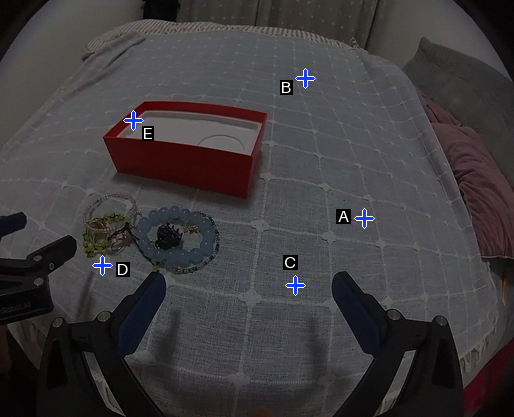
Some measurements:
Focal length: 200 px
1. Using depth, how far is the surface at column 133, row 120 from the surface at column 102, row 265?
The direct distance between the surface at column 133, row 120 and the surface at column 102, row 265 works out to 19.3 cm.
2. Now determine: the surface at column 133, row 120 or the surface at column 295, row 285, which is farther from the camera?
In terms of distance to the camera, between the surface at column 133, row 120 and the surface at column 295, row 285 the larger belongs to the surface at column 133, row 120.
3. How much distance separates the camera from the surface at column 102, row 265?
The surface at column 102, row 265 sits 15.0 cm from the camera.
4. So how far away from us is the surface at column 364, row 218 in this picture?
The estimated depth of the surface at column 364, row 218 from the camera is 22.3 cm.
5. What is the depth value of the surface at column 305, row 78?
Seen from the camera, the surface at column 305, row 78 lies at a depth of 51.3 cm.
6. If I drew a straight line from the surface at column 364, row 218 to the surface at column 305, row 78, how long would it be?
The surface at column 364, row 218 and the surface at column 305, row 78 sit about 54.0 cm from each other.
